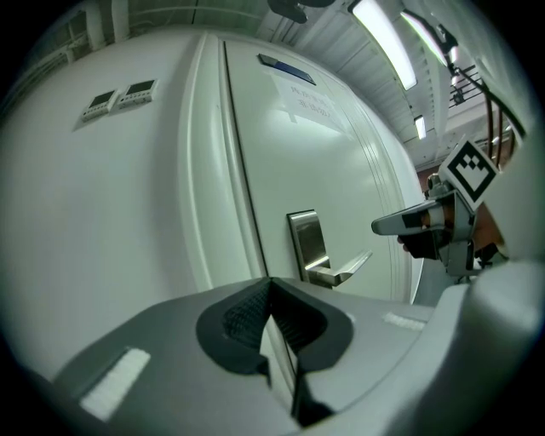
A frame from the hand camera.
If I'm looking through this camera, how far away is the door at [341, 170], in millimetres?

Around 337 millimetres.

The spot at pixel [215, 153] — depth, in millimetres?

Around 181 millimetres.

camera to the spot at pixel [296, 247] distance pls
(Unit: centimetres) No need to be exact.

Around 22 centimetres.

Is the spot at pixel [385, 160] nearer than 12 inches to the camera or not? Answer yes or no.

No.

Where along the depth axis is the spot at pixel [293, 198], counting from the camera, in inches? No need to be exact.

Around 10 inches.

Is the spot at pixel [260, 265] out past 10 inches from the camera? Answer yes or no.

No.

